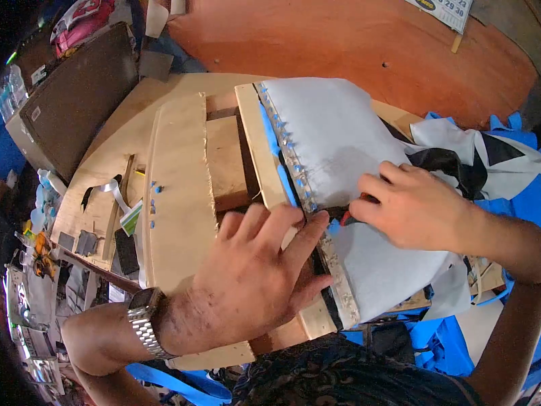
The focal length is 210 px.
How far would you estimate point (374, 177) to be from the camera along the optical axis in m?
0.181

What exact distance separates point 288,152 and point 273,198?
67mm

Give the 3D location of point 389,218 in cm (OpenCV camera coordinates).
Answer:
(10.4, 1.4, 15.9)

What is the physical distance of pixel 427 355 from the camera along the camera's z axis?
94.7 cm

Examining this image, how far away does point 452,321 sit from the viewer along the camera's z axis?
95.0 centimetres

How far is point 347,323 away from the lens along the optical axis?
0.165 metres

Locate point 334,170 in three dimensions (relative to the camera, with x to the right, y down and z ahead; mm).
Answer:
(75, -38, 234)

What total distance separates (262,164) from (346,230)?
12.6 cm

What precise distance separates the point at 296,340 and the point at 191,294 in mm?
113

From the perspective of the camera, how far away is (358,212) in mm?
177

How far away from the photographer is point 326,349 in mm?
317

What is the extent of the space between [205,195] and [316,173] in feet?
0.428

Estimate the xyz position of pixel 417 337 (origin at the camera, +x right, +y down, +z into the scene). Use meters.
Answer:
(1.053, 1.013, 0.998)

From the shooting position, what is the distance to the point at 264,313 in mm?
130

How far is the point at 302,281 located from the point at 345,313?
58 millimetres

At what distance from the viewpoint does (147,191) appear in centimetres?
23.4

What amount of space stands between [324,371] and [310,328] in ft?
0.883

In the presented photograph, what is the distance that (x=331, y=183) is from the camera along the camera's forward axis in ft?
0.751
